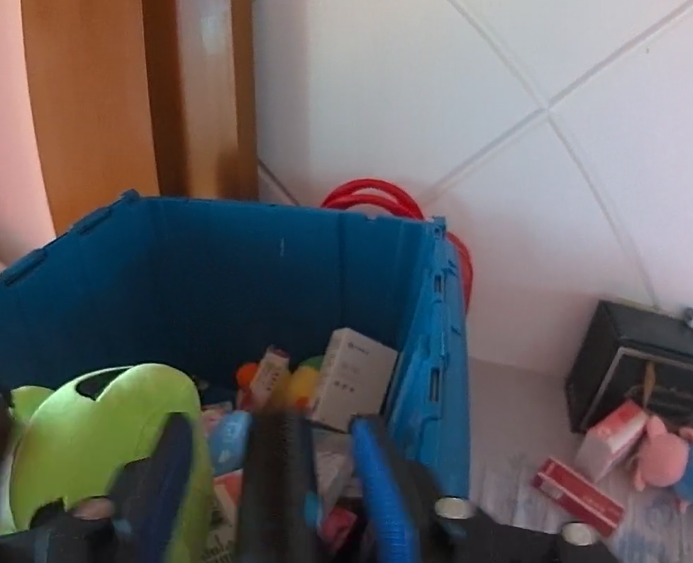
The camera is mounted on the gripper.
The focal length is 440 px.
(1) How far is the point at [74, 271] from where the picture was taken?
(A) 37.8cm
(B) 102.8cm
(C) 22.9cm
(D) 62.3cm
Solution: A
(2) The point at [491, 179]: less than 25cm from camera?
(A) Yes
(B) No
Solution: B
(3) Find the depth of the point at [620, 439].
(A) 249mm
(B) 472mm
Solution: B
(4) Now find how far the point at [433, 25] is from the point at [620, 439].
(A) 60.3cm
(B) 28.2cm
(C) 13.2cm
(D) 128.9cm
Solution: A
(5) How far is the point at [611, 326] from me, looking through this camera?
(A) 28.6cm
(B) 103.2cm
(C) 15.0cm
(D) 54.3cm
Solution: D
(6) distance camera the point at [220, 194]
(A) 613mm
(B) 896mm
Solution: A
